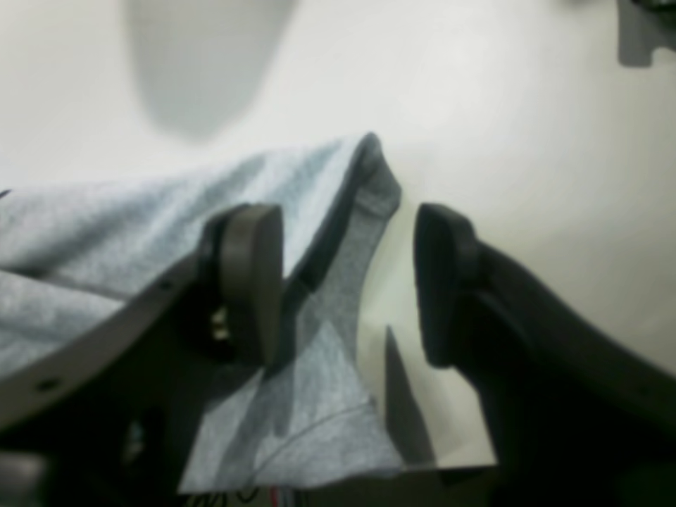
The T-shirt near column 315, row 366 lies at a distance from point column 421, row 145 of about 107 mm.
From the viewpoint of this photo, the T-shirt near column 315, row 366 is 159 mm away.
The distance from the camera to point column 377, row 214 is 172 mm.
